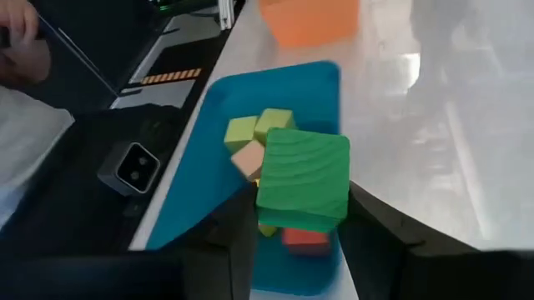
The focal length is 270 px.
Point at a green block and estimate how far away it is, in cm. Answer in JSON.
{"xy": [303, 192], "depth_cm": 8.8}
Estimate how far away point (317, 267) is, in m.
0.199
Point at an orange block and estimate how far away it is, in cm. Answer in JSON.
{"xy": [306, 22], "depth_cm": 34.0}
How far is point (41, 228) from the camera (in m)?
0.393
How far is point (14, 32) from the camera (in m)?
0.462
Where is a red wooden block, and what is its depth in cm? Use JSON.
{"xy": [306, 242], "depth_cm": 18.0}
